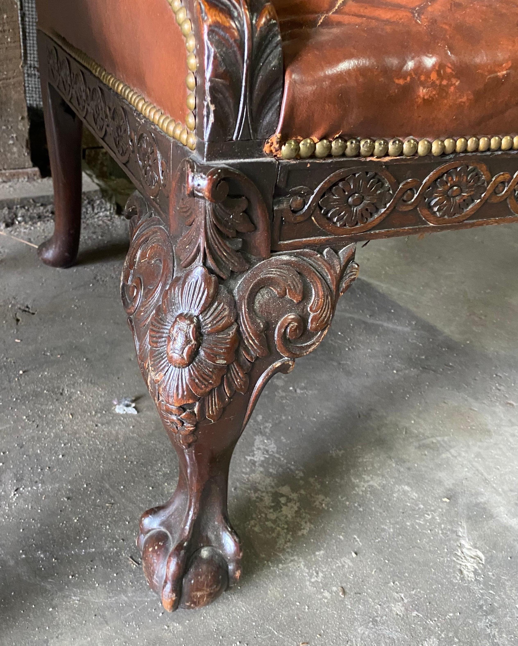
Q: What's the straight distance from the chair's rear leg at column 63, row 178 over to the carved acanthus leaf at column 214, row 234?
A: 61.1 centimetres B: 131.5 centimetres
A: A
Q: Of the carved acanthus leaf at column 214, row 234 and the chair's rear leg at column 63, row 178, which sits deeper in the scene?
A: the carved acanthus leaf B: the chair's rear leg
A: B
Q: Judging by the image, how wide do you think the ball and claw foot is?
A: 9.0 centimetres B: 13.9 centimetres
A: A
Q: What's the grasp width for the carved acanthus leaf at column 214, row 234?
A: 5.5 centimetres B: 0.6 centimetres C: 1.2 centimetres D: 2.6 centimetres
A: A
Q: Along whichever side is longest, how long is the chair's rear leg at column 63, row 178?
A: 25.7 centimetres B: 16.0 centimetres
A: A
Q: Compute the depth of the ball and claw foot in camera coordinates.
A: 23.9 centimetres B: 43.3 centimetres C: 141.8 centimetres D: 78.4 centimetres
A: D
